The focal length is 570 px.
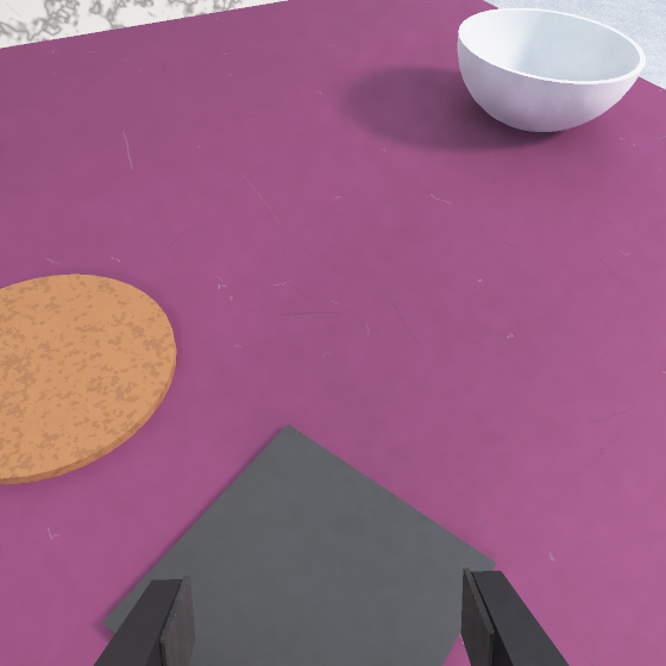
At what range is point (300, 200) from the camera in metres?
0.29

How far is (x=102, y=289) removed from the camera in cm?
23.3

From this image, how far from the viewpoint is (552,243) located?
27.4cm

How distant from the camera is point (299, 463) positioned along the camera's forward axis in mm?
187

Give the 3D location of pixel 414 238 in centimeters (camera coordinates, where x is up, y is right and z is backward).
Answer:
(4.5, 3.9, -27.1)

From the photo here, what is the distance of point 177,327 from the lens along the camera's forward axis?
0.23 m

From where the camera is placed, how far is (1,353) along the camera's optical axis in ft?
0.68

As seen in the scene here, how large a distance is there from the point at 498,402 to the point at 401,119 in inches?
8.19

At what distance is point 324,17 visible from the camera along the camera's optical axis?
1.477 feet

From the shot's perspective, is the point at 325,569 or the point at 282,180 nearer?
the point at 325,569

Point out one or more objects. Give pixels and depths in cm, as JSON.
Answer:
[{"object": "tile", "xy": [315, 569], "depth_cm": 16.5}, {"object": "bowl", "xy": [550, 57], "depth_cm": 37.2}, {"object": "coaster", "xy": [76, 371], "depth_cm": 20.5}]

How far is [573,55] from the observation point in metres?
0.37

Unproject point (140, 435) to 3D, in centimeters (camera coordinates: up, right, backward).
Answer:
(-3.5, -6.5, -19.3)

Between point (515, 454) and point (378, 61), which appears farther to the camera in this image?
point (378, 61)

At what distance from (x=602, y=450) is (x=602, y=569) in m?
0.04

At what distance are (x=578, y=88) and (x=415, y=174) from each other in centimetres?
9.3

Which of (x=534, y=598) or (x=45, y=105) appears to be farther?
(x=45, y=105)

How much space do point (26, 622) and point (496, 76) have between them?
1.031ft
